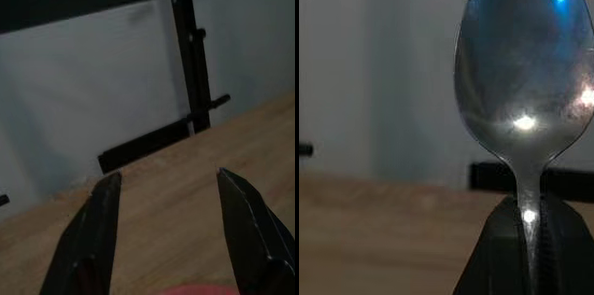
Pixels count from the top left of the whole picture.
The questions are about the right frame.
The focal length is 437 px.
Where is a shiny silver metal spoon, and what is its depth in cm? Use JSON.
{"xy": [527, 82], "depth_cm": 11.5}
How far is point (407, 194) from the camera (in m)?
0.49
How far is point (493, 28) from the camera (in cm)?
11.9
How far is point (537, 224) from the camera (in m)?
0.10
